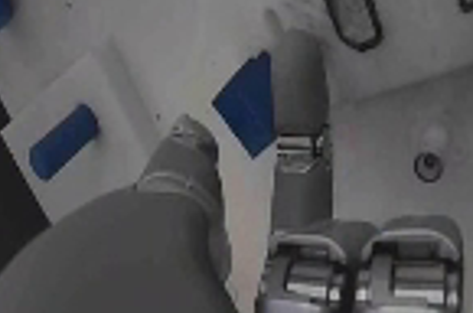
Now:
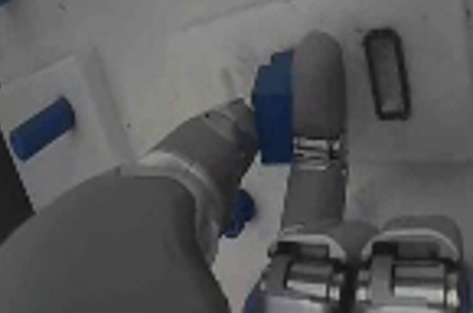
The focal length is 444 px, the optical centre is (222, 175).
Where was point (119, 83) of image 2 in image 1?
[143, 70]
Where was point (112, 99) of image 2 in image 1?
[137, 92]
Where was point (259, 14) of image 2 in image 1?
out of view
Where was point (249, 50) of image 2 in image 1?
out of view
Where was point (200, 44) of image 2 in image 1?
out of view
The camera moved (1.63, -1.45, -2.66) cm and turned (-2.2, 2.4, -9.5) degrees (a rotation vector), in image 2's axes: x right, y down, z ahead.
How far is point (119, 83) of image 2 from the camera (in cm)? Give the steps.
Same point in image 1: (143, 70)
Lens distortion: too large to triangulate
Depth by eye: about 22.7 cm
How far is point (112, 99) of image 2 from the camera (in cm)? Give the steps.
Same point in image 1: (137, 92)
Lens distortion: too large to triangulate
Depth by eye: about 23.5 cm
